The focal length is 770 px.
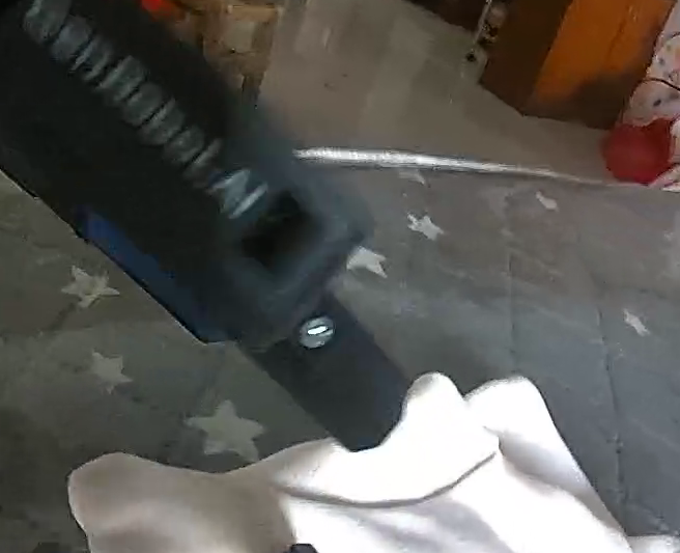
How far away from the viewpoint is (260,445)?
0.740 feet

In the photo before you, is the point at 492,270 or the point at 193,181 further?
the point at 492,270

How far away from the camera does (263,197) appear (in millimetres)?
96

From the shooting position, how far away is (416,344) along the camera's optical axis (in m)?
0.301

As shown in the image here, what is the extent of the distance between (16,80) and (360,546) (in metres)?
0.124

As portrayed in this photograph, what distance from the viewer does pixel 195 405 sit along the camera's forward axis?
231mm

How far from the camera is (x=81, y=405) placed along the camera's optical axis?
21.3 cm

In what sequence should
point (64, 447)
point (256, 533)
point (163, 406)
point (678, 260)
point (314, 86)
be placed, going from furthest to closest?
point (314, 86)
point (678, 260)
point (163, 406)
point (64, 447)
point (256, 533)

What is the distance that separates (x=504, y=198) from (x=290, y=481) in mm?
333

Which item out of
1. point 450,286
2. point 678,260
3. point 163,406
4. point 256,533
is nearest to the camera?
point 256,533

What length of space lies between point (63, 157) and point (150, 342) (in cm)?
16.8

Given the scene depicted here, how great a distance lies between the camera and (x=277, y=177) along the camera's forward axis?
96 mm

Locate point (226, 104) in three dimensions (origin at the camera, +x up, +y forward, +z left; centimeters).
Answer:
(2.1, 9.0, 1.3)

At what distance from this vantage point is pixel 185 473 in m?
0.165

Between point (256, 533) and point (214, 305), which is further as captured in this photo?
point (256, 533)

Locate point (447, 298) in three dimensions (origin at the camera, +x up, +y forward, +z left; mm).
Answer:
(-9, 341, -48)

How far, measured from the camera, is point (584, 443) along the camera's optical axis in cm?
29.1

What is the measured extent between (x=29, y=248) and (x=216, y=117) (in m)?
0.201

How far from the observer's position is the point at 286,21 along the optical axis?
134.67 inches

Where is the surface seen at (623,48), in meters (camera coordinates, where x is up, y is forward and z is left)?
(1.139, 3.539, -1.440)

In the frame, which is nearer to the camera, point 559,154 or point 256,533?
point 256,533

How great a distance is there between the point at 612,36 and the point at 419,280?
3.564 metres

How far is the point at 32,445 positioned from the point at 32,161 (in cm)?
13.1
